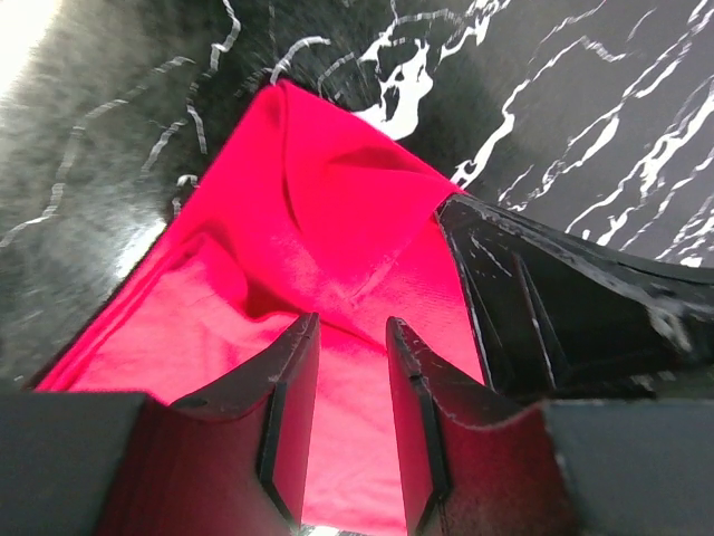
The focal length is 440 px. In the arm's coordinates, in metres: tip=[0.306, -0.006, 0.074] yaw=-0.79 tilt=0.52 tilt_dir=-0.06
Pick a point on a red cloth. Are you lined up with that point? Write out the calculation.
Red cloth: pixel (308, 218)
Where the gripper would land: (302, 253)
Gap right in the picture ≈ 0.001 m
Gap up in the picture ≈ 0.021 m
Picture right, in the arm's axes = (cos(yaw), sin(yaw)) = (cos(-0.79), sin(-0.79)) = (0.704, -0.710)
Picture up, in the arm's axes = (-sin(yaw), cos(yaw)) = (0.710, 0.704)
Move = gap right · picture right + gap up · picture up = 0.001 · (0.704, -0.710) + 0.021 · (0.710, 0.704) = (0.016, 0.014) m
Target = tip + move = (0.306, -0.006) + (0.016, 0.014) = (0.322, 0.008) m
Length of the move = √(0.016² + 0.014²) = 0.021 m
Lined up (within 0.02 m)? 0.021 ≥ 0.02, so no
